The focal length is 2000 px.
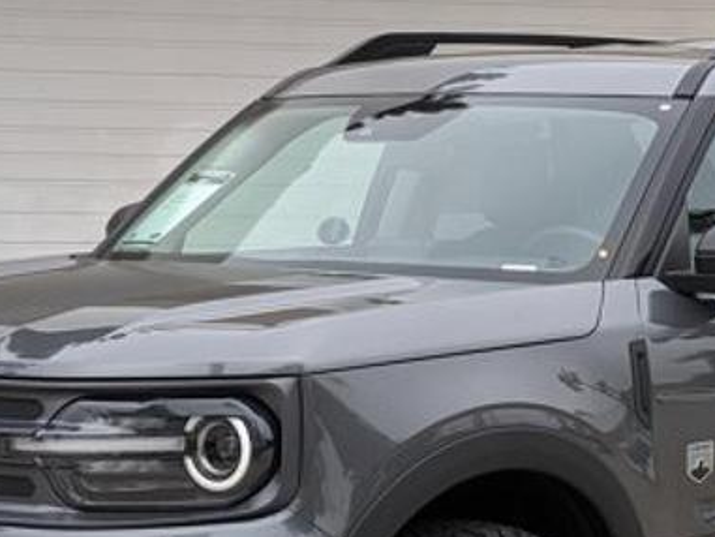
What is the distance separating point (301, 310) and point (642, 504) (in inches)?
38.6

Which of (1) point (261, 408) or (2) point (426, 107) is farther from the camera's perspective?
(2) point (426, 107)

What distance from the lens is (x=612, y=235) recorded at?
15.9ft

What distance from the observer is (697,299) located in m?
4.84

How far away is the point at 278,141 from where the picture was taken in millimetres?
5682

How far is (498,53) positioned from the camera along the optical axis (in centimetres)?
578

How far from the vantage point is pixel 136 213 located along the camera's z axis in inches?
231

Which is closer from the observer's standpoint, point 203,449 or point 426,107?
point 203,449

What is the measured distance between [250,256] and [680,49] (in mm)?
1388

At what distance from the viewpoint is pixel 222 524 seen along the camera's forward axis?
3.92 meters

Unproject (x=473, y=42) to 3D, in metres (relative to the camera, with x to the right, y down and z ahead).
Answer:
(0.38, -0.74, 6.54)

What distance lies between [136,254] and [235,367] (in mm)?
1583

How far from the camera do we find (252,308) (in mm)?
4301

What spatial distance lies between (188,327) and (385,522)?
22.4 inches

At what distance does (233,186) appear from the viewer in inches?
221

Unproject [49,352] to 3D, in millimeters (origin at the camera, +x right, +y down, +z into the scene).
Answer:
(-620, 169, 4051)

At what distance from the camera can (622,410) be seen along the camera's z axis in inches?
181

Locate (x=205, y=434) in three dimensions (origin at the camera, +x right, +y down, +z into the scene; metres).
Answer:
(-0.30, 0.33, 3.95)

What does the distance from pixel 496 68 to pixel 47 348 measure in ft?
6.19

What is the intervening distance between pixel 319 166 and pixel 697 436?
132 cm
